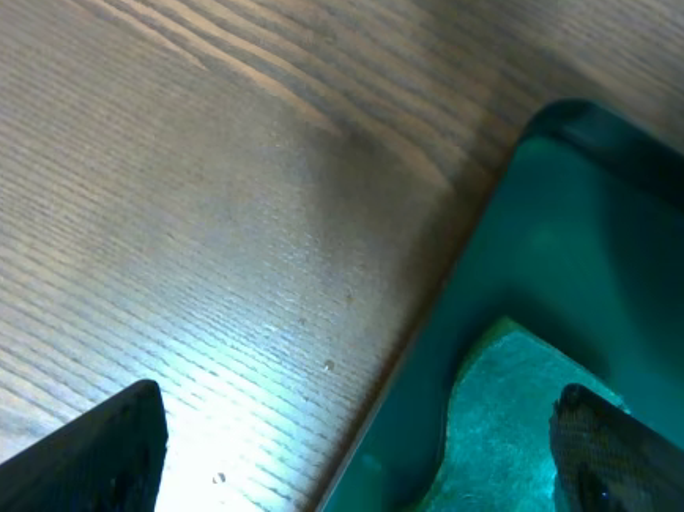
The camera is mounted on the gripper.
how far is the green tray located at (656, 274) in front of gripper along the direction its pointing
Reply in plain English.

The gripper's remaining advance to be level with the green tray is 150 millimetres.

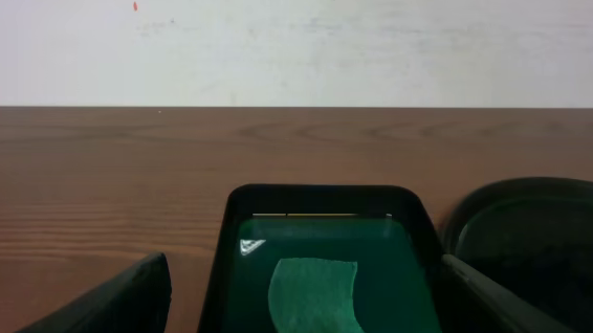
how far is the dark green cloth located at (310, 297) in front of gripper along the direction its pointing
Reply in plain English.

The gripper's remaining advance to be level with the dark green cloth is 105 millimetres.

